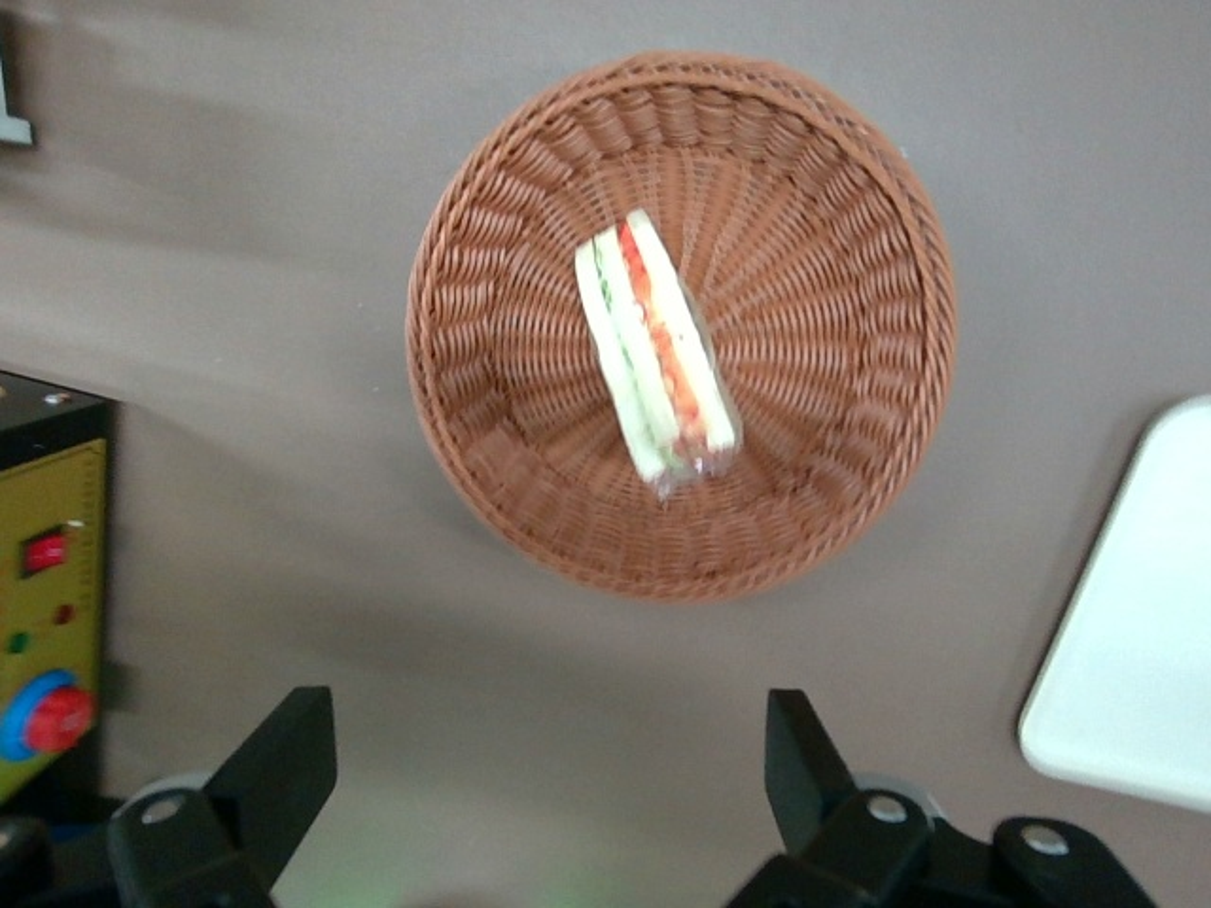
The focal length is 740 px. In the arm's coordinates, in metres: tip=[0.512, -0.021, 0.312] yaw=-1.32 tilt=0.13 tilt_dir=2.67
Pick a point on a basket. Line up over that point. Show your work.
Basket: at (513, 492)
Going straight down, the gripper lands at: (629, 420)
Error right in the image ~ -0.068 m
Error up in the image ~ -0.038 m
Image right, in the arm's axes = (cos(yaw), sin(yaw)) = (cos(-1.32), sin(-1.32)) = (0.248, -0.969)
Image up, in the arm's axes = (-sin(yaw), cos(yaw)) = (0.969, 0.248)
Move = error right * image right + error up * image up = -0.068 * (0.248, -0.969) + (-0.038) * (0.969, 0.248) = (-0.054, 0.056) m
Goal = tip + move = (0.512, -0.021) + (-0.054, 0.056) = (0.458, 0.035) m
Length of the move = sqrt((-0.054)**2 + 0.056**2) = 0.078 m
Already lined up (within 0.02 m)? 0.078 >= 0.02, so no
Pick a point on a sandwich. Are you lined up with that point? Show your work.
Sandwich: at (657, 369)
Going straight down, the gripper lands at: (629, 420)
Error right in the image ~ 0.020 m
Error up in the image ~ 0.045 m
Image right, in the arm's axes = (cos(yaw), sin(yaw)) = (cos(-1.32), sin(-1.32)) = (0.248, -0.969)
Image up, in the arm's axes = (-sin(yaw), cos(yaw)) = (0.969, 0.248)
Move = error right * image right + error up * image up = 0.020 * (0.248, -0.969) + 0.045 * (0.969, 0.248) = (0.049, -0.008) m
Goal = tip + move = (0.512, -0.021) + (0.049, -0.008) = (0.561, -0.029) m
Length of the move = sqrt(0.049**2 + (-0.008)**2) = 0.050 m
Lined up (within 0.02 m)? 0.050 >= 0.02, so no
